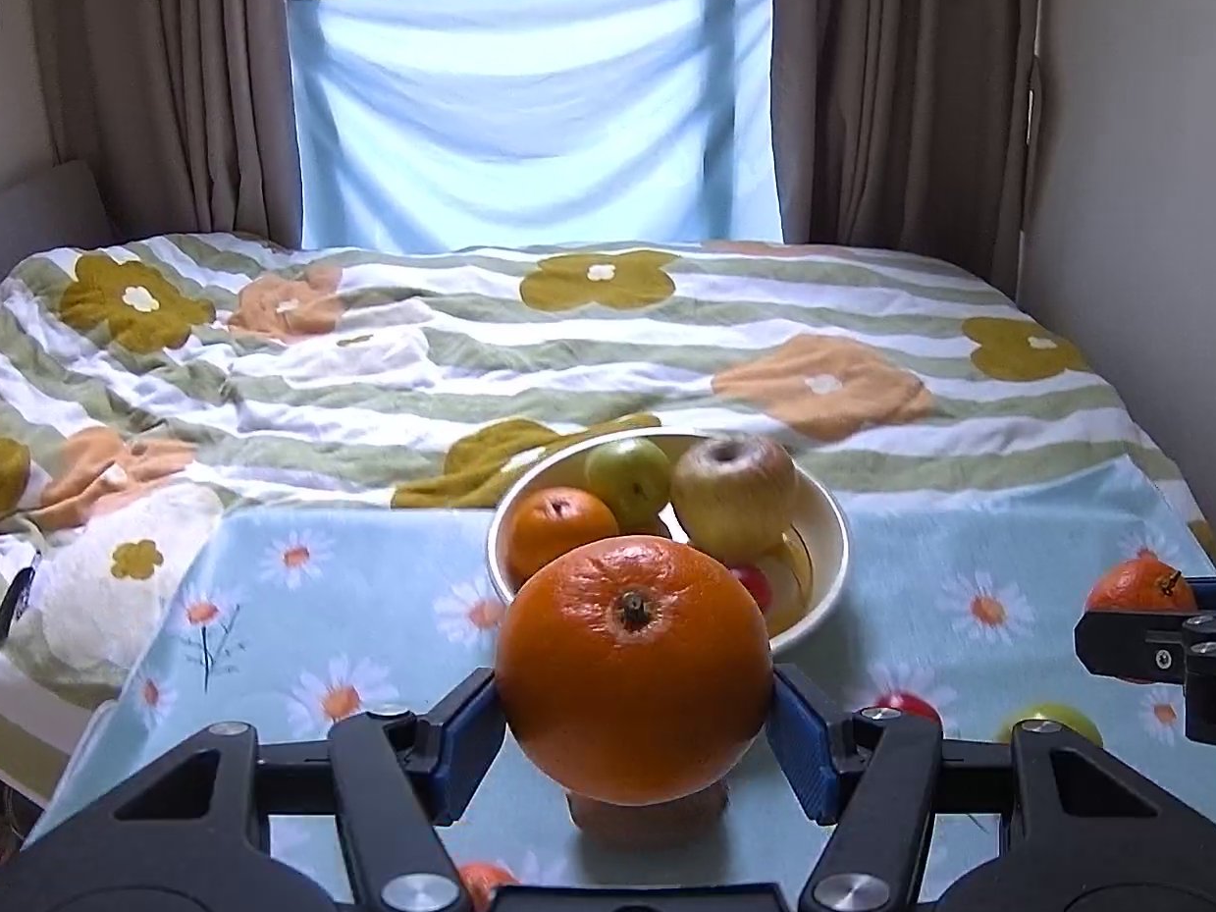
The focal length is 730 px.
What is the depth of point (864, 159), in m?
1.383
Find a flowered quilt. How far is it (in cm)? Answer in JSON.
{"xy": [121, 397], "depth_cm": 95.3}
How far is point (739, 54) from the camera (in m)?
1.387
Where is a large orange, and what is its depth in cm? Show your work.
Position in the image: (634, 667)
Endpoints: (500, 697), (767, 644)
Apparent size = sqrt((767 - 500)^2 + (697 - 644)^2) = 272 px
True size: about 5.1 cm
Depth = focal length * true size / apparent size = 730 * 5.1 / 272 = 13.7 cm
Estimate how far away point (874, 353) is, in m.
1.001
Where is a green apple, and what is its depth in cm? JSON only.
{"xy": [628, 471], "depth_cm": 42.6}
